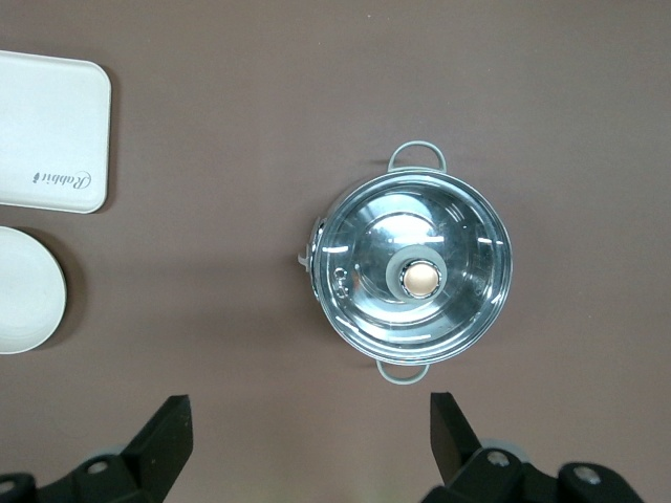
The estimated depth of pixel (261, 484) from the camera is 66.8 centimetres.
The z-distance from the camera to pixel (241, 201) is 61.3 centimetres.
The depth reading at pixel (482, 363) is 64.1 centimetres.
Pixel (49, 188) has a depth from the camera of 60.4 centimetres.
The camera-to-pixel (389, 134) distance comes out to 59.8 centimetres.
